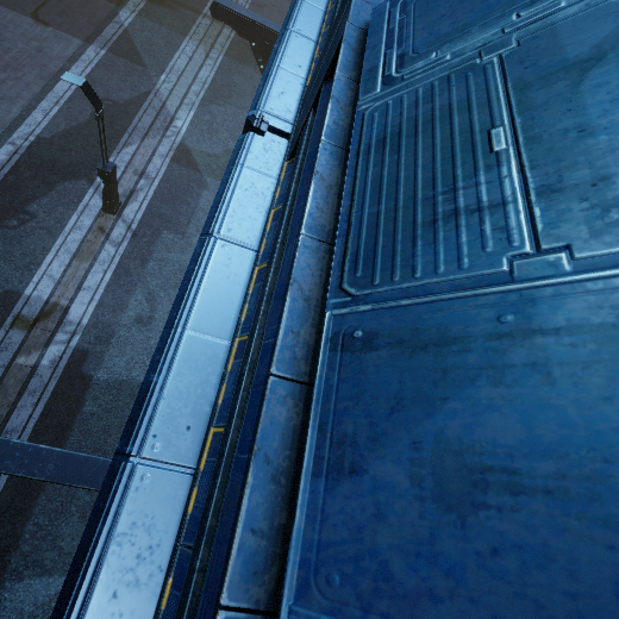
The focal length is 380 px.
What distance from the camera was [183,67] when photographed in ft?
65.3

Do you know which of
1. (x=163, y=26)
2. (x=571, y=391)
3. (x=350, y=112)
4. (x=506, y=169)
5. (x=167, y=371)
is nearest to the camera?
(x=571, y=391)

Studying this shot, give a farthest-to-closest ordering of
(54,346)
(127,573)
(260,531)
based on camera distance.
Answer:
(54,346) > (127,573) > (260,531)

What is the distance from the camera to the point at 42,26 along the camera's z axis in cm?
1752

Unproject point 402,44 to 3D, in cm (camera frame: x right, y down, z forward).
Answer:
(40, -115, 158)

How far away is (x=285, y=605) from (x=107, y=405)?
13.7 meters

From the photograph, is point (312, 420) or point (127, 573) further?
point (127, 573)

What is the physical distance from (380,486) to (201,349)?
177cm

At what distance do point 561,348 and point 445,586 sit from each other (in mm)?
462

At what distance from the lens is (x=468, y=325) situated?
2.77 feet

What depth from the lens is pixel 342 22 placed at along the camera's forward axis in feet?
7.40

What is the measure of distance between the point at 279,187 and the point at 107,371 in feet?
41.1

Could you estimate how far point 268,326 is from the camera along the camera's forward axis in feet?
4.90

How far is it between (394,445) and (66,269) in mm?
15893

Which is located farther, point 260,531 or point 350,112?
point 350,112

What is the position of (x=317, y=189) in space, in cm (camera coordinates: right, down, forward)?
(3, -45, 139)

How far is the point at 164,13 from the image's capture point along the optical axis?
21.0 meters

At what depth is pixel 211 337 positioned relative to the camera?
2.41m

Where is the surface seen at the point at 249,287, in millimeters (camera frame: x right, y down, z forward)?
(-391, -151, 2464)

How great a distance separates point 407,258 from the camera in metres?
1.02

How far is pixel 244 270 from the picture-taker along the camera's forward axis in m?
2.68

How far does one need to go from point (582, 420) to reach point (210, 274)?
2.27 meters
